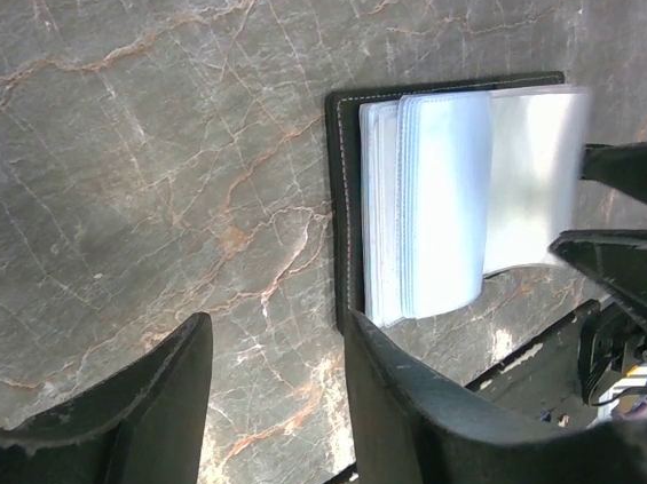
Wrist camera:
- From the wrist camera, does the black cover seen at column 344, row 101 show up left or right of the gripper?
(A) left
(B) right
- (B) right
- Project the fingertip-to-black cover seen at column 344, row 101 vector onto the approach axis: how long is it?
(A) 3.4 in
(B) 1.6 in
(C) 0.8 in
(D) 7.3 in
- (A) 3.4 in
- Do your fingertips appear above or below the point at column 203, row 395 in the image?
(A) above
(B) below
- (A) above
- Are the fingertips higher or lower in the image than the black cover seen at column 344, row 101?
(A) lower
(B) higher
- (A) lower
